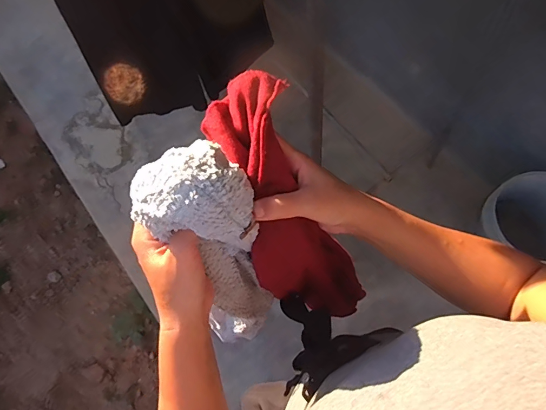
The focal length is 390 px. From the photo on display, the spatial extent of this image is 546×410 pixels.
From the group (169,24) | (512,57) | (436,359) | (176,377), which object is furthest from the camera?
(512,57)

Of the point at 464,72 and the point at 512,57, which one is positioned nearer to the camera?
the point at 512,57

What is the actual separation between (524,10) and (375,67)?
28.22 inches

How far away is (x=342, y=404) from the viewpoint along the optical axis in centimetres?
28.2

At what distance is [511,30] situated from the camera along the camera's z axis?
1.160 m

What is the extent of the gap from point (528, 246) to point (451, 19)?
2.617 ft

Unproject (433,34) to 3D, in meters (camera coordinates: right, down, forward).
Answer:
(0.589, -0.624, 1.411)

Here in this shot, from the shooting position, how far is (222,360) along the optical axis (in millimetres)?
1411

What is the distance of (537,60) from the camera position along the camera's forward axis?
114.3cm

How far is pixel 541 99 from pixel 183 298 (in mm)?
1338

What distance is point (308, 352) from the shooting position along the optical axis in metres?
0.450

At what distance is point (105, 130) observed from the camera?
2.000 metres

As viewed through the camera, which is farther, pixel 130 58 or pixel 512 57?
pixel 512 57

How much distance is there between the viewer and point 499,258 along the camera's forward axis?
1.286 feet

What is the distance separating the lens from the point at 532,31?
3.600ft

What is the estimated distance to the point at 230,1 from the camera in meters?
1.054

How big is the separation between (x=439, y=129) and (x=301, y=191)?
1528 mm

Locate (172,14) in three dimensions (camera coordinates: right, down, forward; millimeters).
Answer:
(-261, -497, 1029)

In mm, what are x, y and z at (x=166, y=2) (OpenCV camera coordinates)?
(-270, -515, 1005)

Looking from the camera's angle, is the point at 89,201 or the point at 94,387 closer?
the point at 89,201

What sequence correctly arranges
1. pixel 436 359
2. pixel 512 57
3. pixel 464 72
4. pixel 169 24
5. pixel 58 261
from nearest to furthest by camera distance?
pixel 436 359 → pixel 169 24 → pixel 512 57 → pixel 464 72 → pixel 58 261

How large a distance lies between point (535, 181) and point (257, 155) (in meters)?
1.248

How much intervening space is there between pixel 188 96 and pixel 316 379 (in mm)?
1014
